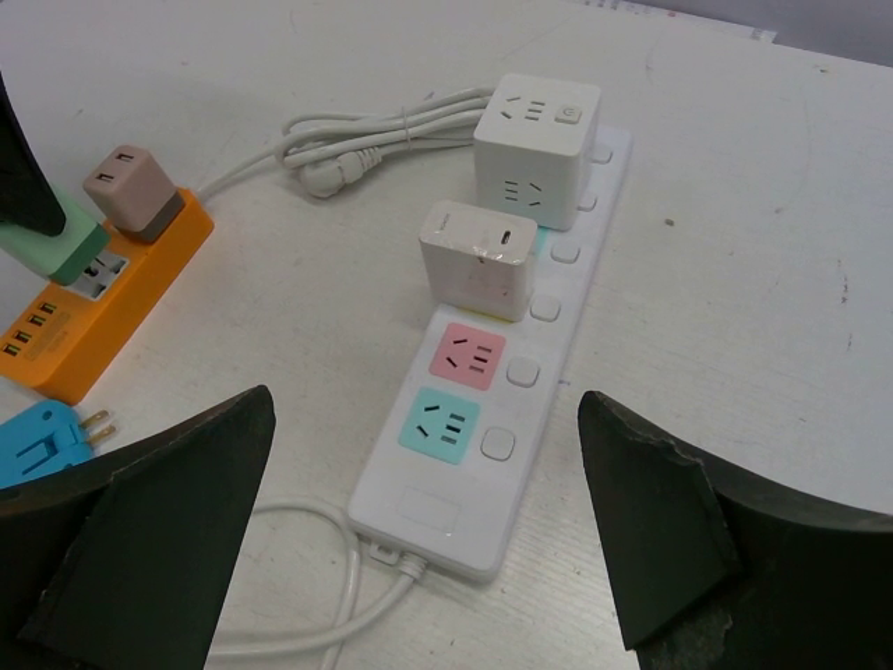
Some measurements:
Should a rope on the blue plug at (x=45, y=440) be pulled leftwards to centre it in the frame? no
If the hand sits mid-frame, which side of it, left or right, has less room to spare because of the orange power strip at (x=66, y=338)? left
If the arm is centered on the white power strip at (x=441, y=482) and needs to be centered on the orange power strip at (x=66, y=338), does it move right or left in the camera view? left
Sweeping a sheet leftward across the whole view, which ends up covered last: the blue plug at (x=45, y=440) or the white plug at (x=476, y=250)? the blue plug
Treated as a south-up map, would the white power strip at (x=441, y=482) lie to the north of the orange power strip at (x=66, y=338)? yes
